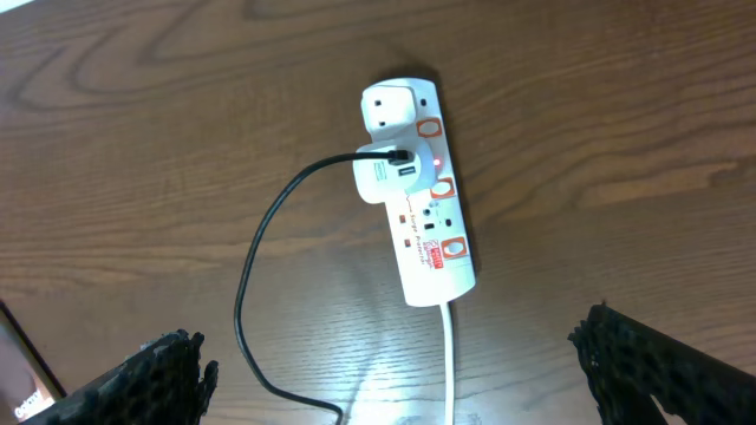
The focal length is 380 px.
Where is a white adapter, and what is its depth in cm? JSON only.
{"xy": [414, 183], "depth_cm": 32.2}
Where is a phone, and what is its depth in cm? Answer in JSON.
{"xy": [30, 387], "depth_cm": 48.4}
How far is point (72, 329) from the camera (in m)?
0.476
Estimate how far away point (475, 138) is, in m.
0.364
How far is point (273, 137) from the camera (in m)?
0.407
